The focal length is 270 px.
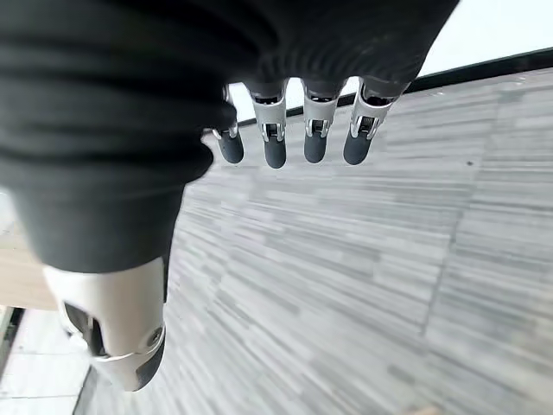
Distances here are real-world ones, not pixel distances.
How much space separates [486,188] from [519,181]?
0.058 meters

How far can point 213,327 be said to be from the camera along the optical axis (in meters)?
1.173

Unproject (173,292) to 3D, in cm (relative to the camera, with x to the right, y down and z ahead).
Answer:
(-50.3, 40.4, 154.3)

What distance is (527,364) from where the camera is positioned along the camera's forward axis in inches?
19.28

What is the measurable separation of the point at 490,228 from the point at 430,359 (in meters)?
0.313

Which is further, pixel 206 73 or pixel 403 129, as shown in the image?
pixel 403 129

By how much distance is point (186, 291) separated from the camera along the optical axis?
4.707ft

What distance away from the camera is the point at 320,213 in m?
0.944

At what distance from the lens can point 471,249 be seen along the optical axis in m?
0.609

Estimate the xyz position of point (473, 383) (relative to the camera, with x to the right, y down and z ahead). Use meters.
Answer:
(0.418, 0.321, 0.535)

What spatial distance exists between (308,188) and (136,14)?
39.59 inches

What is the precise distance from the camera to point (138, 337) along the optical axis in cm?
13.1

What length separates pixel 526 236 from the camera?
54.9cm

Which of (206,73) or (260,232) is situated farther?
(260,232)

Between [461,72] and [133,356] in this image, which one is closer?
[133,356]

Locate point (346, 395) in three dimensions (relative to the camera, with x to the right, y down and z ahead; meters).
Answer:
(0.213, 0.444, 0.696)

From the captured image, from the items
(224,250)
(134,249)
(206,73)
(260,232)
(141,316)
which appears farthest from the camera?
(224,250)

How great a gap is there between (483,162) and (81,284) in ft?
2.697

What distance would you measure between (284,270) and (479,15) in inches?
32.81

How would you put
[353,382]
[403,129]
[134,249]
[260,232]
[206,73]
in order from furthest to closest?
[260,232]
[403,129]
[353,382]
[134,249]
[206,73]

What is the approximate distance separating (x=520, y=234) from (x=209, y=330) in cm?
108.4

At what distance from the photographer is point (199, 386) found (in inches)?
44.03

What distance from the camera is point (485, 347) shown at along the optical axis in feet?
1.772
